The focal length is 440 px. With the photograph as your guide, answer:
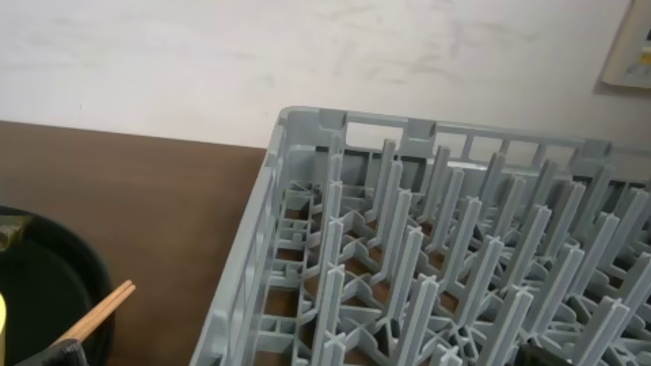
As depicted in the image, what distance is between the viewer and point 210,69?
580mm

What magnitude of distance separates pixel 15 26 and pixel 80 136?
0.158m

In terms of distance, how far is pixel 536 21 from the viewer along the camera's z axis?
564 millimetres

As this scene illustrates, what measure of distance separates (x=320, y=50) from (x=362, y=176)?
0.179 metres

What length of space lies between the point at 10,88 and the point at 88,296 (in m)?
0.437

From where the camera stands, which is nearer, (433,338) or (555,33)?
(433,338)

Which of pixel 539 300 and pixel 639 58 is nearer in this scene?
pixel 539 300

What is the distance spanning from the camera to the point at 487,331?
327 mm

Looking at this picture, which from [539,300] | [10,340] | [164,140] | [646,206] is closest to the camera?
[10,340]

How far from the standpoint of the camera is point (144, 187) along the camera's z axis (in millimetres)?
487

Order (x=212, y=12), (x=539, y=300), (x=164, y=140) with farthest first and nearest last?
(x=164, y=140) → (x=212, y=12) → (x=539, y=300)

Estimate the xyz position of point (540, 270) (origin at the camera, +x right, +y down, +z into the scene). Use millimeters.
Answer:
(192, 79, 402)

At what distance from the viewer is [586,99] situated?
60.9 centimetres

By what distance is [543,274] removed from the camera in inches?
15.69

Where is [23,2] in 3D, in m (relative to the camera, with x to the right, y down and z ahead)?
(-0.382, -0.230, 0.540)

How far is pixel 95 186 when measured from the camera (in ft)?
1.558

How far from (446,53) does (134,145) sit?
427 mm

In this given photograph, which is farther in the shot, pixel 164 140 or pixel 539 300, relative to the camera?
pixel 164 140

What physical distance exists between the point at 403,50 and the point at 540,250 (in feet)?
0.978

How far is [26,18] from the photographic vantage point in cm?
54.9

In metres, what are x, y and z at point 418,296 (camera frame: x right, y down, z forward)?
(0.052, 0.064, 0.248)

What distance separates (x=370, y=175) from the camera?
1.670 ft

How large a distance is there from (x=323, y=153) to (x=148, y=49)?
278mm
